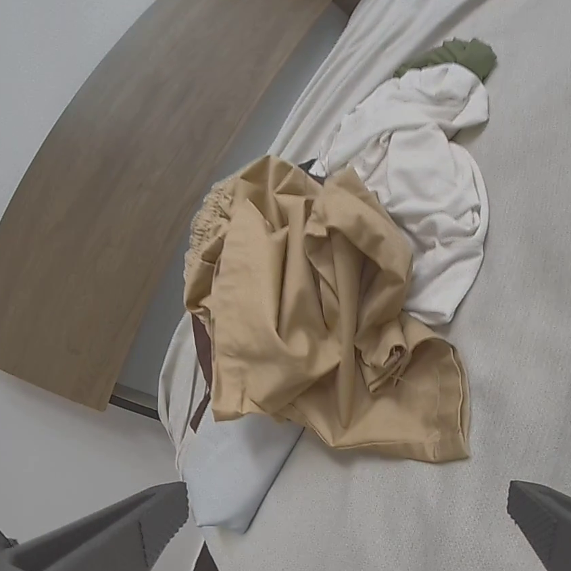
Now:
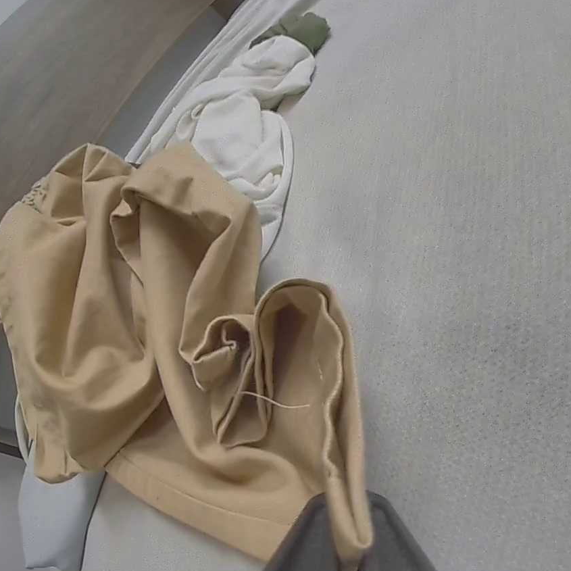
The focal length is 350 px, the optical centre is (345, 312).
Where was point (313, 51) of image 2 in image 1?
[482, 80]
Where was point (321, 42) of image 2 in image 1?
[489, 71]
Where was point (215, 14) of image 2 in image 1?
[337, 9]
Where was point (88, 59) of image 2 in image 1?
[221, 57]
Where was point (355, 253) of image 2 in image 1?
[563, 301]
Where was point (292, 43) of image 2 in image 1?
[465, 73]
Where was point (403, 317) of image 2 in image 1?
out of view
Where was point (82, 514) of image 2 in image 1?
[261, 485]
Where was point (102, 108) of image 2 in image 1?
[238, 104]
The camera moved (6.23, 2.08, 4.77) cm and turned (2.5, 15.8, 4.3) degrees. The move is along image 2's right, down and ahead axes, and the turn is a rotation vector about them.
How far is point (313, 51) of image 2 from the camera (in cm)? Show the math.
Match in image 1: (482, 80)
Lens distortion: too large to triangulate
Estimated depth: about 27.8 cm
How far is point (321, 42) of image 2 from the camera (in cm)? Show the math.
Match in image 1: (489, 71)
Lens distortion: too large to triangulate
Estimated depth: about 27.9 cm
